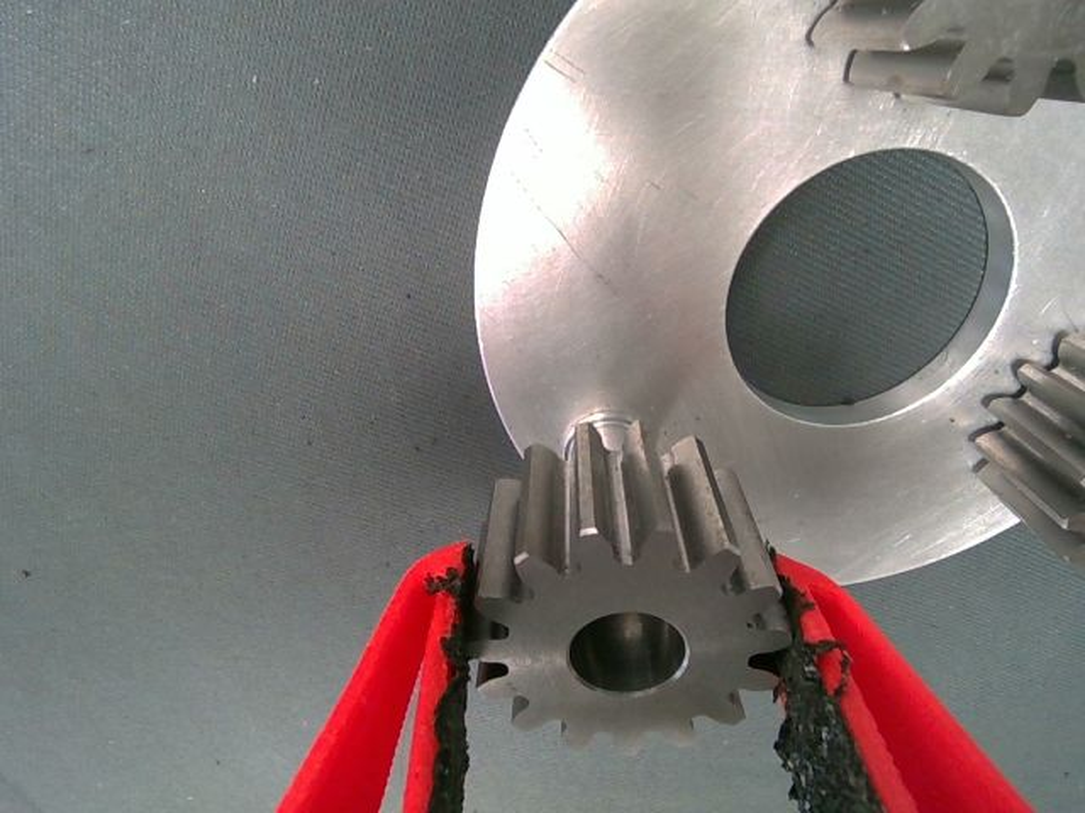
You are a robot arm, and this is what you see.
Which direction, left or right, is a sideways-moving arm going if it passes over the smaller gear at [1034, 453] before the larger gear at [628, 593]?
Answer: Left
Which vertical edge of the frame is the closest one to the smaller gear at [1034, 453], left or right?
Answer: Right
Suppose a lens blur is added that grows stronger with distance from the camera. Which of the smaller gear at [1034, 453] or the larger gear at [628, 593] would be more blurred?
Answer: The smaller gear
